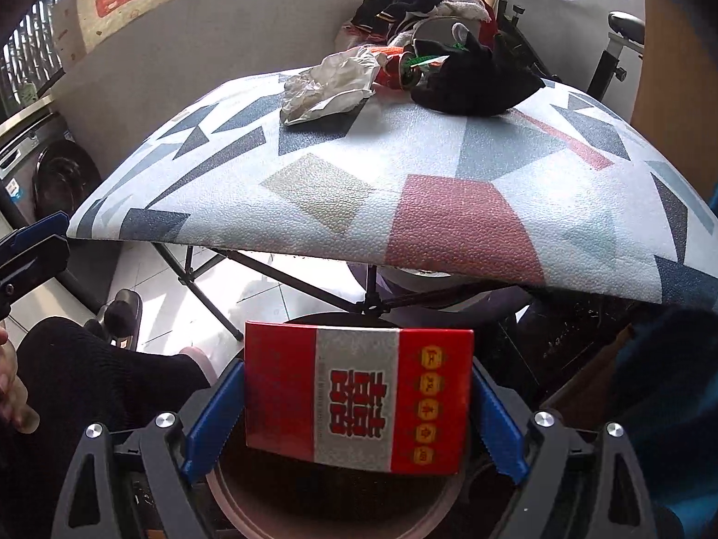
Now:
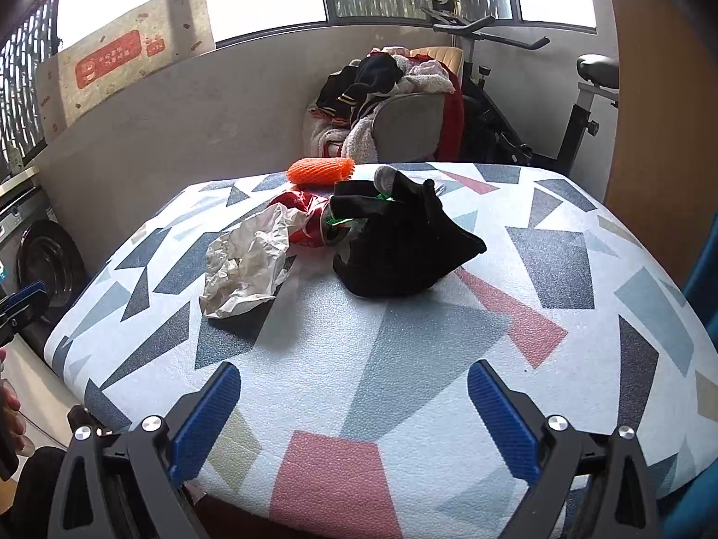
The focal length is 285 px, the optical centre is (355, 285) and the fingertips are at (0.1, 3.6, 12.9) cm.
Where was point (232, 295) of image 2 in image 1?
[321, 101]
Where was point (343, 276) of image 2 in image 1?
[422, 101]
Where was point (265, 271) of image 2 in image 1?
[359, 80]
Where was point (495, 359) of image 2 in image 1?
[565, 157]
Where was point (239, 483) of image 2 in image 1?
[348, 223]
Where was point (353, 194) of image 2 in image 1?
[434, 40]
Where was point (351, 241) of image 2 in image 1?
[430, 75]
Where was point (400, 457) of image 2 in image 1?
[515, 193]
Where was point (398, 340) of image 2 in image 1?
[484, 134]
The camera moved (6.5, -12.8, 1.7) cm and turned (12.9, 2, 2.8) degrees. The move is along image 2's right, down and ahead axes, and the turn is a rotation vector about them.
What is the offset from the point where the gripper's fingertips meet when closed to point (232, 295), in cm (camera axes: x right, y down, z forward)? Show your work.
Same point in image 1: (321, 101)
Lens distortion: too large to triangulate
Estimated depth ≈ 25.2 cm
Right of the camera ≈ -11.7 cm
Down from the camera ≈ 0.9 cm
From the fingertips = (right, down, depth) - fingertips = (-11.7, 0.9, 25.2) - (0.1, 3.6, 12.9) = (-11.8, -2.7, 12.3) cm
Would the fingertips close on that exact spot? no
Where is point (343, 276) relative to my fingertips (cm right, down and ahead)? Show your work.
Same point in image 1: (422, 101)
Lens distortion: too large to triangulate
Estimated depth ≈ 26.6 cm
Right of the camera = (x - centre x) · depth / focal length = (343 - 355) · 26.6 / 285 = -1.1 cm
Down from the camera = (y - centre y) · depth / focal length = (276 - 285) · 26.6 / 285 = -0.8 cm
From the fingertips = (right, down, depth) - fingertips = (-1.1, -0.8, 26.6) - (0.1, 3.6, 12.9) = (-1.2, -4.4, 13.7) cm
Would the fingertips close on that exact spot? no
